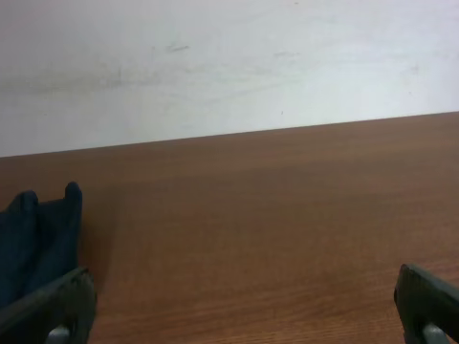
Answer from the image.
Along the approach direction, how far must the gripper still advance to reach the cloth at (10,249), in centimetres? 17.7
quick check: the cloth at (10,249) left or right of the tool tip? left
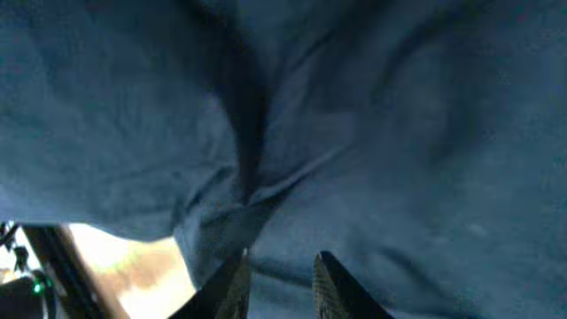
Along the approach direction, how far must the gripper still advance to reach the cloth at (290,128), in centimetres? 9.7
